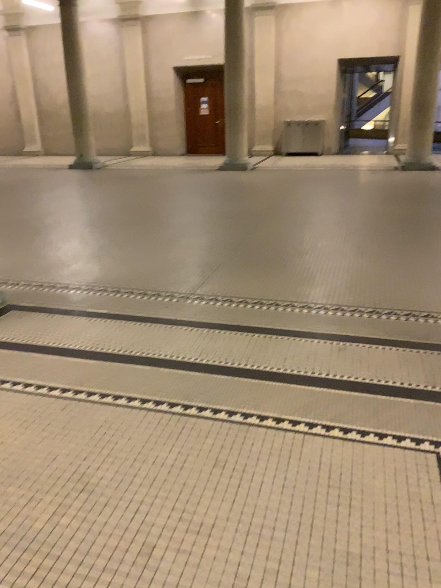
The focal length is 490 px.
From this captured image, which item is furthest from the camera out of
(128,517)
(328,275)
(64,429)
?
(328,275)

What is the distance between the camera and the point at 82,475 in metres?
2.09

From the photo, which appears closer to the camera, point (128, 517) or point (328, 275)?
point (128, 517)

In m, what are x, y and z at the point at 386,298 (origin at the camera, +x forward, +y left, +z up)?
(3.90, -1.32, -0.09)

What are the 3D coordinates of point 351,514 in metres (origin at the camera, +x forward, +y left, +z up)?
(1.86, -0.50, -0.86)

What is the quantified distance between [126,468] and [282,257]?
3.15 m

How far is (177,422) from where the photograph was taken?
240 cm

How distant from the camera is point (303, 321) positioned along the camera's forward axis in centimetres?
354

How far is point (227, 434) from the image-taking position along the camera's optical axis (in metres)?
2.31

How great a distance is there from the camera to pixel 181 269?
4680 mm

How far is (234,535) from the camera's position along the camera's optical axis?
1.78 meters

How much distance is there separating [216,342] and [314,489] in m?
1.41

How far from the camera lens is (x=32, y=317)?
12.3 feet

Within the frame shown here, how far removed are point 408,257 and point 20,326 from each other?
3.50 meters

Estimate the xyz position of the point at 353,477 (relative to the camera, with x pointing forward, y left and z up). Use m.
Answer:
(2.03, -0.56, -0.79)

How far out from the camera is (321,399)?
257cm

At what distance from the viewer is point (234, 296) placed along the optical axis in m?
4.05

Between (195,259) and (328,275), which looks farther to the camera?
(195,259)

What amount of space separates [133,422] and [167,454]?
297mm

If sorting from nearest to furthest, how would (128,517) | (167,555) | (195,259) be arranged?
(167,555) → (128,517) → (195,259)

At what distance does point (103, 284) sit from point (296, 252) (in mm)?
1958

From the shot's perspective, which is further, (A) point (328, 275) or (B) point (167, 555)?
(A) point (328, 275)

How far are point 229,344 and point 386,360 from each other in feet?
3.20
